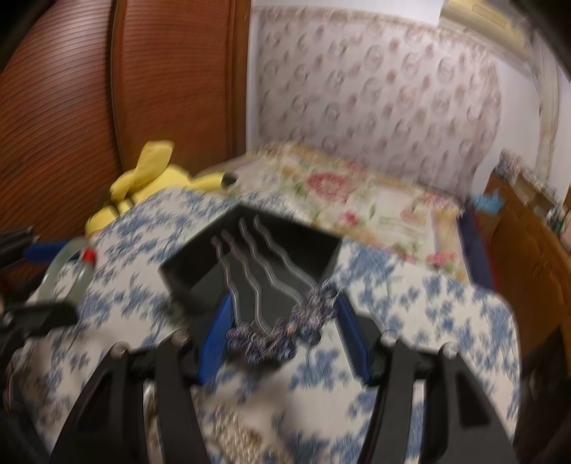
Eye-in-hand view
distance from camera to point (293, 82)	166.8 centimeters.
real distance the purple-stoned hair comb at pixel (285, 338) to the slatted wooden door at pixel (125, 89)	94.8 centimeters.
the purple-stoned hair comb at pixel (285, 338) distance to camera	10.8 centimeters.
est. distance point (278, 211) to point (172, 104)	70.7 centimeters.
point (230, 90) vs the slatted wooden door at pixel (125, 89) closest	The slatted wooden door at pixel (125, 89).
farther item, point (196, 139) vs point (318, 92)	Point (318, 92).
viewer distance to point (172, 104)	75.6 centimeters.
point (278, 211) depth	74.7 centimeters.
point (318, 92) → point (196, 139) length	129.4 centimeters.
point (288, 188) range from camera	99.6 centimeters.
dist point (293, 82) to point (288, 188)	141.4 centimeters.
